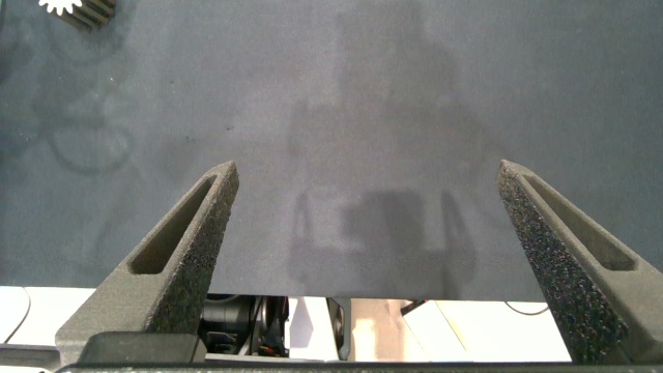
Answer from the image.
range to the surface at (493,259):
0.234 meters
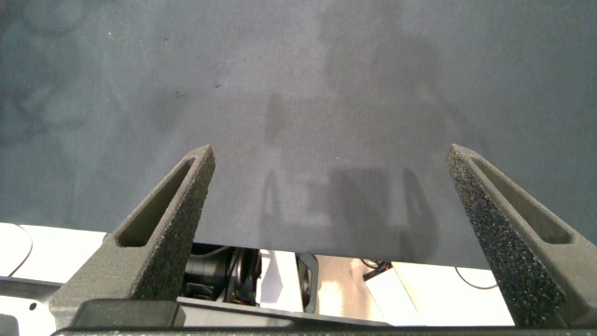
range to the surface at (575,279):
0.066 meters
